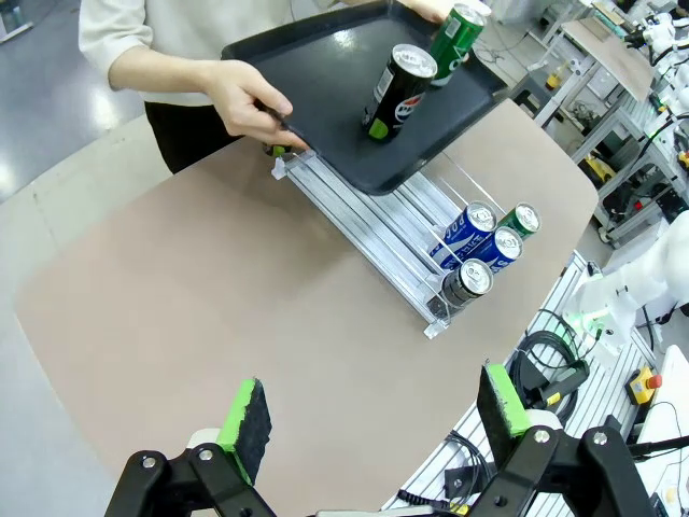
### how far between the spot at [48, 239] and the tray at [324, 87]
Estimated: 1433 mm.

### Length of the straight line joining the spot at [267, 277] and the spot at [357, 218]?
I'd say 181 mm.

### Say the depth of the tray at [324, 87].
About 507 mm from the camera.

### Now determine: the spot at [479, 335] or the spot at [618, 52], which is farther from the camera?
The spot at [618, 52] sits farther back.

### For this photo, is the spot at [267, 277] or the spot at [48, 239] closer to the camera?
Pretty sure it's the spot at [267, 277].

### Check whether the distance from the camera to the spot at [357, 218] exceeds 1000 mm.
No

